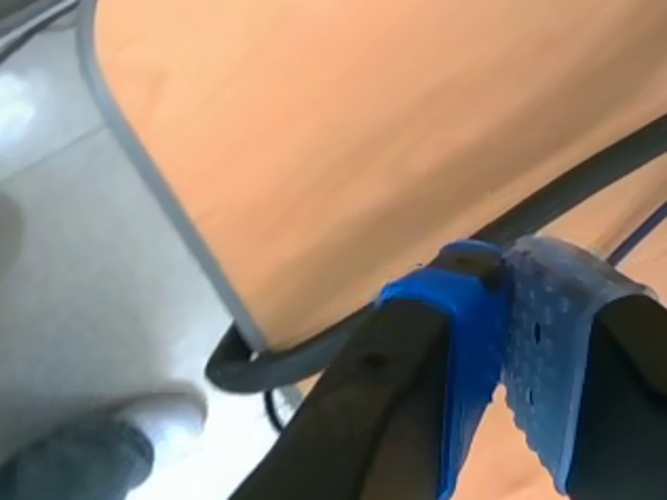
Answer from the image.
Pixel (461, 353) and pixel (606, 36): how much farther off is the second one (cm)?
22.1
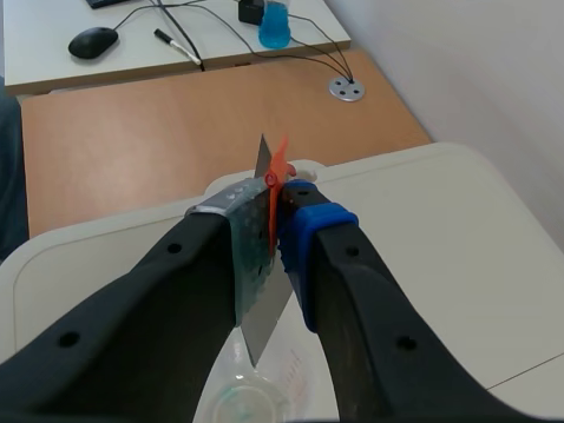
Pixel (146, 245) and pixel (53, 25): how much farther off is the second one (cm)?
50.3
